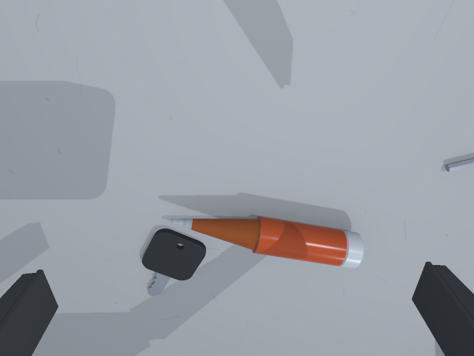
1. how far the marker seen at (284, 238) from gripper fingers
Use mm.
54 mm
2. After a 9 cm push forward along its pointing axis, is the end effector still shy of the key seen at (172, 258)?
no
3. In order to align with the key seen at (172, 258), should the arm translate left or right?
left
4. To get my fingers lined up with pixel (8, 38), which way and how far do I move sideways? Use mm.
left 80 mm
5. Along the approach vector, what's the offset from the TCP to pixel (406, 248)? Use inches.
2.3 in
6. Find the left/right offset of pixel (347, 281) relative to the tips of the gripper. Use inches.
right 2.5 in
